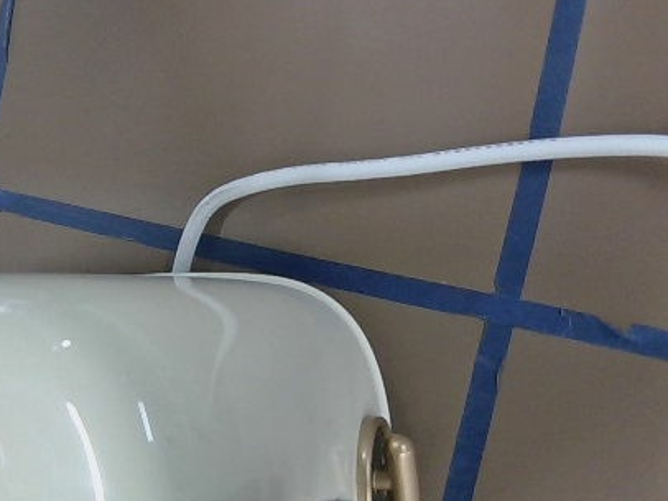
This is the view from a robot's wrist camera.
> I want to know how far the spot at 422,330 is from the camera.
279 mm
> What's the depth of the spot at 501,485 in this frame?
268 mm
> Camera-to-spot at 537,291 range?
268 mm
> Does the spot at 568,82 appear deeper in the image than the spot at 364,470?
yes
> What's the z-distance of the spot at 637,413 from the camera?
257 mm
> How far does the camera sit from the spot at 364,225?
286 mm
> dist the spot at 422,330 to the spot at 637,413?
75 mm
